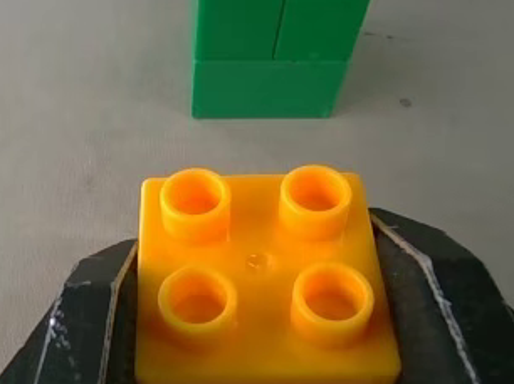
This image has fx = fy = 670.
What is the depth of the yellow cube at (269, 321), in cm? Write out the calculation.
Physical span ≈ 3.1 cm
Opposite edges: (138, 321), (390, 321)
Span in the image = 390 - 138 = 252 px
Depth = focal length * physical span / span in the image = 670 * 3.1 / 252 = 8.2 cm
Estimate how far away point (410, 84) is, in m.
0.136
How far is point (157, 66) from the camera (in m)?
0.138
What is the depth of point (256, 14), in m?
0.105
